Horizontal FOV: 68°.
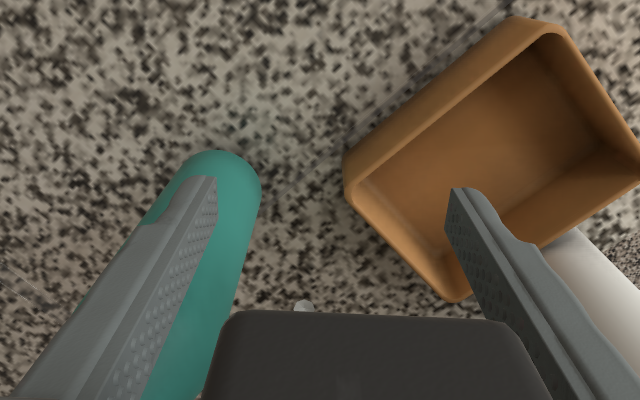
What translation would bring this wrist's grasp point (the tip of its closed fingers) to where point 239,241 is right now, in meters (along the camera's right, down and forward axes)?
(-0.044, 0.019, 0.064)

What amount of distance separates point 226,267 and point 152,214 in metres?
0.046

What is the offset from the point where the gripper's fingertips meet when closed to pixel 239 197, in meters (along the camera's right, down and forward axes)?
(-0.048, -0.002, 0.090)

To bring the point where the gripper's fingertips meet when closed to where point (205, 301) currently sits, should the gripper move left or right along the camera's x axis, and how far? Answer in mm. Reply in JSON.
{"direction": "left", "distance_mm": 48}

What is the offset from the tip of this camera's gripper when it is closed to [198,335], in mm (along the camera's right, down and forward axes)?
(-47, 47, -1)

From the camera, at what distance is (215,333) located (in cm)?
17.8

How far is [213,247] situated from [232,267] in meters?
0.014

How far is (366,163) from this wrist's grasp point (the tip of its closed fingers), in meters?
0.104

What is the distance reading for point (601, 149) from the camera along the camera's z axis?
0.302 meters

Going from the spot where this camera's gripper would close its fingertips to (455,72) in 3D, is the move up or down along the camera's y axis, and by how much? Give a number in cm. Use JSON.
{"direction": "up", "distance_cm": 7.4}

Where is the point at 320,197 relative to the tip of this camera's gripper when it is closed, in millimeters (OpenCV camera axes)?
(-4, -3, 162)

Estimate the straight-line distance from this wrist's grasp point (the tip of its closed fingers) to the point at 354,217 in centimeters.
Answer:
17.0

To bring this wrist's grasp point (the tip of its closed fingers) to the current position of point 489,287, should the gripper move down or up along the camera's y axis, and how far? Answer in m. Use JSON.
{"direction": "down", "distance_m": 0.022}

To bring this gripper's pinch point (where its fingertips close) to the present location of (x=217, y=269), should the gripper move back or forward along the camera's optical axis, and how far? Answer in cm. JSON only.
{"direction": "forward", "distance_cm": 3.0}

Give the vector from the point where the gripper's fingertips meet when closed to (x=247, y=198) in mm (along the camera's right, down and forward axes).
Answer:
(-45, -2, 99)

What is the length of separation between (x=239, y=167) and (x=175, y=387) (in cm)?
15.3

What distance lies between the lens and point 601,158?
297mm

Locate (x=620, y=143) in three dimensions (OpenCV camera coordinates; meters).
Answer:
(0.171, -0.032, 0.271)

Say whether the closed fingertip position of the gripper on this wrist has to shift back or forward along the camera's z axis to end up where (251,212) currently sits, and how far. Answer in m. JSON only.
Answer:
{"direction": "forward", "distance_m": 0.099}

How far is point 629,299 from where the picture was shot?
0.234 meters
